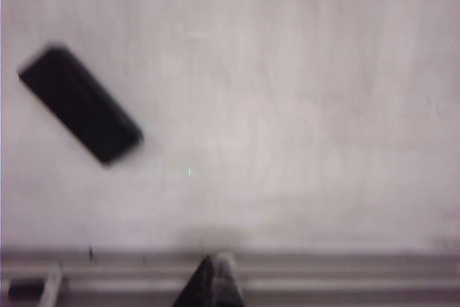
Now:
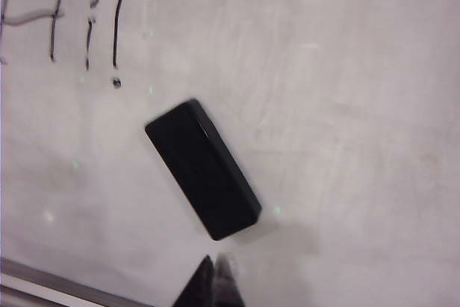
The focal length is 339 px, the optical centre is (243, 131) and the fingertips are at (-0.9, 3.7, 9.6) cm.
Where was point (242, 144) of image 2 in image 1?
[114, 82]
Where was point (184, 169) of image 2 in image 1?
[65, 107]
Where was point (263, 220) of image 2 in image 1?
[148, 145]
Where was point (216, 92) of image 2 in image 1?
[80, 38]
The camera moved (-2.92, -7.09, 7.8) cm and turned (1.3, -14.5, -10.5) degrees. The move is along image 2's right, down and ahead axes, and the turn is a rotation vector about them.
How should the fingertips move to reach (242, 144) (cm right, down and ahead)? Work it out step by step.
In image 1: (114, 82)
Lens distortion: small
Without the rotation = (114, 82) rotated by (-1.3, 14.5, 10.5) degrees = (215, 79)
Shift in y = 79 - 144 = -65 px
Pixels from centre = 79 - 131 = -52 px
Depth = (focal length × move down - pixels from centre × move ahead) / shift = (339 × (-7.09) - (-52) × 7.8) / (-65) = (-2403.51 - (-405.6)) / (-65) = -1997.91 / (-65) = 30.7 cm
Right of the camera = (x - centre x) × depth / focal length = (242 - 243) × 30.7 / 339 = -0.1 cm
Down from the camera = (y - centre y) × depth / focal length = (144 - 131) × 30.7 / 339 = 1.2 cm
Offset = (right, down, depth) - fingertips = (-0.1, 1.2, 30.7) - (-0.9, 3.7, 9.6) = (0.8, -2.5, 21.1) cm
Would the fingertips close on that exact spot? no
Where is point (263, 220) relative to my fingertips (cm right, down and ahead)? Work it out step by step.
In image 1: (148, 145)
Lens distortion: small
Without the rotation = (148, 145) rotated by (-1.3, 14.5, 10.5) degrees = (234, 143)
Shift in y = 143 - 220 = -77 px
Pixels from centre = 143 - 131 = 12 px
Depth = (focal length × move down - pixels from centre × move ahead) / shift = (339 × (-7.09) - 12 × 7.8) / (-77) = (-2403.51 - 93.6) / (-77) = -2497.11 / (-77) = 32.4 cm
Right of the camera = (x - centre x) × depth / focal length = (263 - 243) × 32.4 / 339 = 1.9 cm
Down from the camera = (y - centre y) × depth / focal length = (220 - 131) × 32.4 / 339 = 8.5 cm
Offset = (right, down, depth) - fingertips = (1.9, 8.5, 32.4) - (-0.9, 3.7, 9.6) = (2.8, 4.8, 22.8) cm
Would the fingertips close on that exact spot? no
